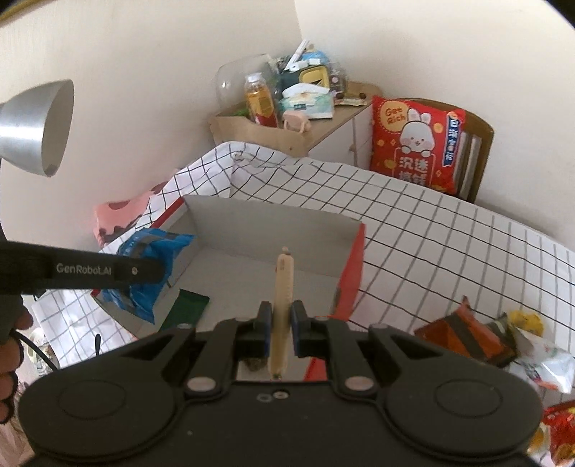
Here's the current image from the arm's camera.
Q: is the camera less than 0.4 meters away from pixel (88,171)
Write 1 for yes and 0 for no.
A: 0
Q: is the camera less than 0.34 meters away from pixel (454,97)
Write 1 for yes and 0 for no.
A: 0
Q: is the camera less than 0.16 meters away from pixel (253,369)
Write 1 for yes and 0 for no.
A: 0
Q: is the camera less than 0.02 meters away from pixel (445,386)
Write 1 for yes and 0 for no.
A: 0
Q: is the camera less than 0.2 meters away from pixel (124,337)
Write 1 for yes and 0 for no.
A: 0
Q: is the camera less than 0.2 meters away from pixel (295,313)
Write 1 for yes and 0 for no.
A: 1
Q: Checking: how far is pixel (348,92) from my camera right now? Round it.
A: 0.91 meters
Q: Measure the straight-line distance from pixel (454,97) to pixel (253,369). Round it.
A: 1.06 meters
